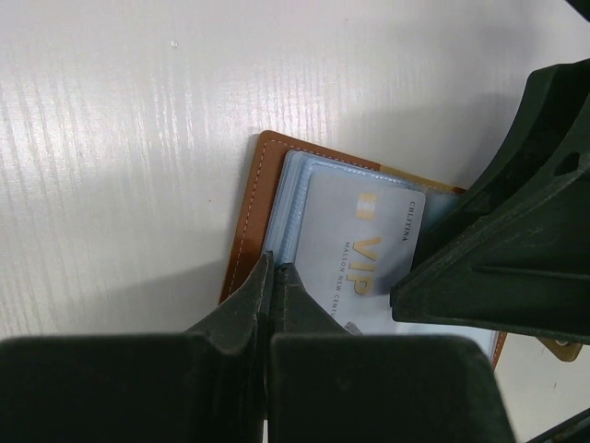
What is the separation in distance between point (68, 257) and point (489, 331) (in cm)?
19.9

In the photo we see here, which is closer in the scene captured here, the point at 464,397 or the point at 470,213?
the point at 464,397

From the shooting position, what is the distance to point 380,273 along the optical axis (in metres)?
0.16

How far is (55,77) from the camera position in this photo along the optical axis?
4.75 inches

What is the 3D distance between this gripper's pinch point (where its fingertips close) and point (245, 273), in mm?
16

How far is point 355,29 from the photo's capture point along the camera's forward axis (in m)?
0.16

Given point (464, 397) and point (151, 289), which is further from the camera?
point (151, 289)

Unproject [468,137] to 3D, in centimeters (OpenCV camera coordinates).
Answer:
(9.5, -4.8, 19.8)

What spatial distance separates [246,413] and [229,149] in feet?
0.35

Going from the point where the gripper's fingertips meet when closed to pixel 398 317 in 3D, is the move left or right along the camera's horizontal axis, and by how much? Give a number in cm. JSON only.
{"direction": "right", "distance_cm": 4.7}

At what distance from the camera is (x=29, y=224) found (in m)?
0.12

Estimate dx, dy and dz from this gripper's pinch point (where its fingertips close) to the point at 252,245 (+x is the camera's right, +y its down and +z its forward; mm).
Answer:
(-13, -11, 2)

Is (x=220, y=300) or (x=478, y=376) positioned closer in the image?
(x=478, y=376)

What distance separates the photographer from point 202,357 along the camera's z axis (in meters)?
0.04

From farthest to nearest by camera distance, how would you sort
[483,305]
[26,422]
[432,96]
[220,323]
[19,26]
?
[432,96], [483,305], [19,26], [220,323], [26,422]

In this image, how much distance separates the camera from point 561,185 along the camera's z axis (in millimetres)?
119

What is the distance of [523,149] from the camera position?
153 mm

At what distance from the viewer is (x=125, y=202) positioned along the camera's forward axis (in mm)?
134

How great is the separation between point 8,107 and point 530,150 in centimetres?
19.7

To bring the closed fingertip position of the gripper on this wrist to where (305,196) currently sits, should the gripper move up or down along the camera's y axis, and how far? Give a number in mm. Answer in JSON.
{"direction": "up", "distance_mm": 31}

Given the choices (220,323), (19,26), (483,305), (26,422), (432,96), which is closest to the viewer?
(26,422)

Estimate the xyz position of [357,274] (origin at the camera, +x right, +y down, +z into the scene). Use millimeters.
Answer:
(26, 21, 158)

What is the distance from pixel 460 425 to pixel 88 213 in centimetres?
13.6

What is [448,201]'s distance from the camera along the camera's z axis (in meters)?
0.17

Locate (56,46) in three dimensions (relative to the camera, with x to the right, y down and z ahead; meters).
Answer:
(-0.081, -0.060, 0.120)

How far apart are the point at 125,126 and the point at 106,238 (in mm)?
42

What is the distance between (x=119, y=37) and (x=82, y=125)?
0.03 metres
